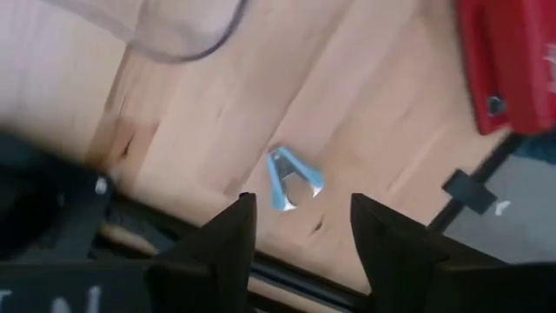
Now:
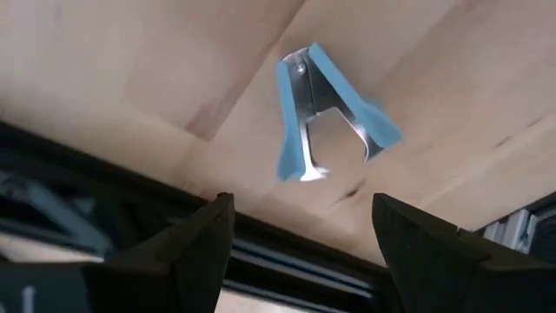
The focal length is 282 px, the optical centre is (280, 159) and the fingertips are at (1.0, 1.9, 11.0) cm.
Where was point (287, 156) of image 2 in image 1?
[275, 196]
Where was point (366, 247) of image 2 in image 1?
[338, 272]
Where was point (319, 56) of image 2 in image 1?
[285, 151]
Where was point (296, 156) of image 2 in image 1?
[279, 197]
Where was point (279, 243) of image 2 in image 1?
[279, 267]
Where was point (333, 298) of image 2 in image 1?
out of view
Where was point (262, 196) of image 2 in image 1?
[265, 232]
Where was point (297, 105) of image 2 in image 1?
[277, 172]
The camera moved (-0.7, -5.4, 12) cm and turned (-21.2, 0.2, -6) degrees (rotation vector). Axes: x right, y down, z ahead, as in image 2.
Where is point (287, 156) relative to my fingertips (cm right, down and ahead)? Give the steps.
Match in image 1: (275, 196)
Lens distortion: small
Without the rotation = (275, 196) rotated by (21.2, -0.2, 6) degrees = (276, 90)
Parallax in y = 90 - 156 = -66 px
Pixels from centre = 90 - 159 = -69 px
Depth = (focal length * move down - pixels from centre * move ahead) / parallax = (282 * (-5.4) - (-69) * 12) / (-66) = (-1522.8 - (-828)) / (-66) = -694.8 / (-66) = 10.5 cm
Right of the camera = (x - centre x) * depth / focal length = (287 - 280) * 10.5 / 282 = 0.3 cm
Down from the camera = (y - centre y) * depth / focal length = (156 - 159) * 10.5 / 282 = -0.1 cm
From the fingertips = (right, down, depth) - fingertips = (0.3, -0.1, 10.5) - (1.0, 1.9, 11.0) = (-0.7, -2.0, -0.5) cm
Between the fingers? no
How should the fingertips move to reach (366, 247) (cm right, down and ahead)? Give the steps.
Match in image 1: (338, 272)
Lens distortion: small
Without the rotation = (338, 272) rotated by (21.2, -0.2, 6) degrees = (327, 167)
Parallax in y = 167 - 247 = -80 px
Pixels from centre = 167 - 159 = 8 px
Depth = (focal length * move down - pixels from centre * move ahead) / parallax = (282 * (-5.4) - 8 * 12) / (-80) = (-1522.8 - 96) / (-80) = -1618.8 / (-80) = 20.2 cm
Right of the camera = (x - centre x) * depth / focal length = (366 - 280) * 20.2 / 282 = 6.2 cm
Down from the camera = (y - centre y) * depth / focal length = (247 - 159) * 20.2 / 282 = 6.3 cm
From the fingertips = (right, down, depth) - fingertips = (6.2, 6.3, 20.2) - (1.0, 1.9, 11.0) = (5.2, 4.4, 9.2) cm
Between the fingers? no
